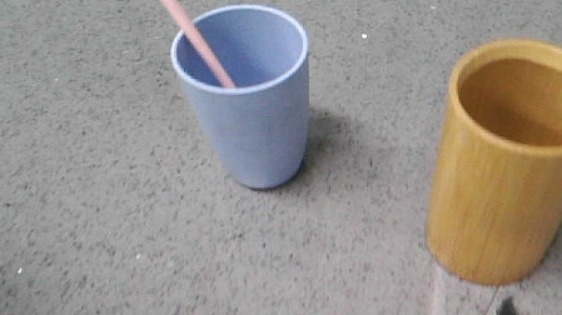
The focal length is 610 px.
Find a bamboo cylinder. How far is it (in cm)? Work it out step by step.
Location: (531, 108)
Endpoints: (444, 266), (558, 48)
Size in pixels = sqrt((558 - 444)^2 + (266 - 48)^2) = 246 px
Real size: about 14.6 cm
Distance from the camera = focal length * real size / size in pixels = 610 * 14.6 / 246 = 36.2 cm
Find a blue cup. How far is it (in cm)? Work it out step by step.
Location: (253, 123)
Endpoints: (239, 5), (239, 181)
Size in pixels = 181 - 5 = 176 px
Real size: about 11.3 cm
Distance from the camera = focal length * real size / size in pixels = 610 * 11.3 / 176 = 39.2 cm
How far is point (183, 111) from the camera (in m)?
0.48
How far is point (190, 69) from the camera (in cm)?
37.1
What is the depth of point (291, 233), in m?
0.41
